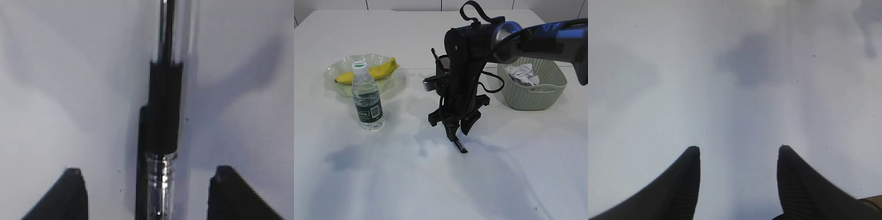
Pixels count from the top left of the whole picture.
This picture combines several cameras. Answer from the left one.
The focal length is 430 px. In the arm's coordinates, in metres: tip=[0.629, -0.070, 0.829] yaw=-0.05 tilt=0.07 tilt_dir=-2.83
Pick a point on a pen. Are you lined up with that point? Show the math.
Pen: pixel (164, 115)
Spot straight below the gripper: (149, 138)
Error right in the picture ≈ 0.005 m
Error up in the picture ≈ 0.008 m
Picture right, in the arm's axes = (cos(yaw), sin(yaw)) = (cos(-0.05), sin(-0.05)) = (0.999, -0.050)
Picture up, in the arm's axes = (-sin(yaw), cos(yaw)) = (0.050, 0.999)
Move = error right × picture right + error up × picture up = 0.005 × (0.999, -0.050) + 0.008 × (0.050, 0.999) = (0.005, 0.008) m
Target = tip + move = (0.629, -0.070) + (0.005, 0.008) = (0.634, -0.062) m
Length of the move = √(0.005² + 0.008²) = 0.009 m
Lined up (within 0.02 m)? 0.009 < 0.02, so yes
